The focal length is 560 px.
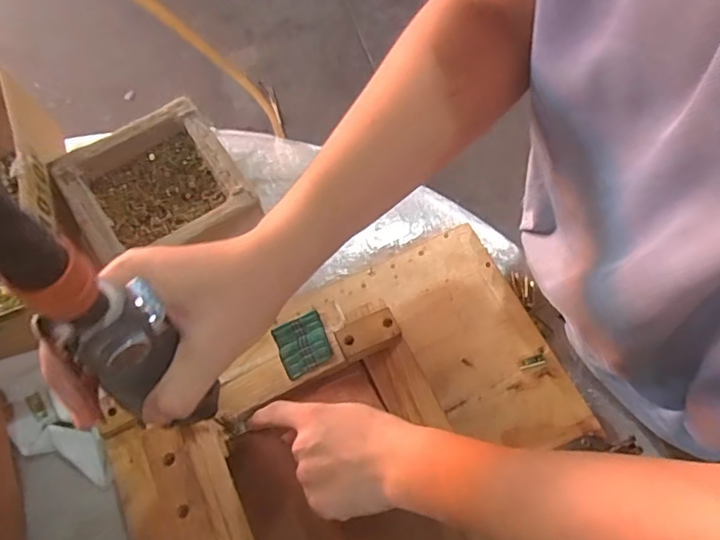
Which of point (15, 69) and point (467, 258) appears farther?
point (15, 69)

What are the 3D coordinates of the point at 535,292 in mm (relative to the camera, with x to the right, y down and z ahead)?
(193, 25, 607)

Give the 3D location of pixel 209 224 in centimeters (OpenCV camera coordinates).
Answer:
(-15.2, -4.7, 58.7)

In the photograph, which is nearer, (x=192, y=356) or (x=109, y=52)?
(x=192, y=356)

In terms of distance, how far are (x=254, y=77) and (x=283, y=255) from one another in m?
1.635

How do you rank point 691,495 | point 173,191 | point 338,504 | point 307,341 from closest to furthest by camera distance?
point 691,495, point 338,504, point 307,341, point 173,191

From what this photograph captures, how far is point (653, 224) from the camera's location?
0.277 m

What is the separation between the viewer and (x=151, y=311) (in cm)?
30.6

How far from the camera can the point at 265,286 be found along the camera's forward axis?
33.6 cm

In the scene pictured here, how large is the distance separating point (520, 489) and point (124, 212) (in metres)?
0.512

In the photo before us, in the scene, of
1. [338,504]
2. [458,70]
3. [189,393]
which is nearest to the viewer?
[189,393]

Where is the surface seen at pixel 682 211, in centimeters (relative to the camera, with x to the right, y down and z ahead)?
(14.4, -2.6, 24.2)

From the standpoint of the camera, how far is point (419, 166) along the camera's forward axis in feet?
1.221

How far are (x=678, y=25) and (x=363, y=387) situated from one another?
393 millimetres

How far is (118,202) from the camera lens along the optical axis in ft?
2.111

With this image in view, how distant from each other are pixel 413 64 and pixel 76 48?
1.795m

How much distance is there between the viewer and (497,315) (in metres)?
0.590

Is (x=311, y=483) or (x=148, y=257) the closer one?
(x=148, y=257)

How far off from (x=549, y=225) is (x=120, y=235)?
441 millimetres

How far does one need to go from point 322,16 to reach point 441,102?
1.790 m

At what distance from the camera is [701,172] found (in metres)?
0.222

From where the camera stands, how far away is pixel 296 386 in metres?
0.519

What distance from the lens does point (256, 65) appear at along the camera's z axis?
6.071 ft
